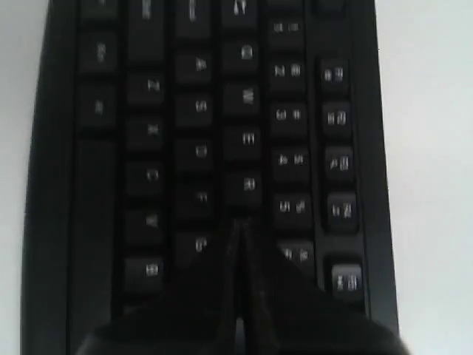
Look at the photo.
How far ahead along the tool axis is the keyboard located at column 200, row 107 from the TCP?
The keyboard located at column 200, row 107: 4.5 centimeters.

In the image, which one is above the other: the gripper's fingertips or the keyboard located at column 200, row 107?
The keyboard located at column 200, row 107 appears above the gripper's fingertips in the image.

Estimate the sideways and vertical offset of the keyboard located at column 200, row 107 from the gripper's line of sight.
Shift it 1.5 centimeters left and 4.3 centimeters up.

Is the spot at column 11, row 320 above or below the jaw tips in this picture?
The spot at column 11, row 320 appears below the jaw tips in the picture.

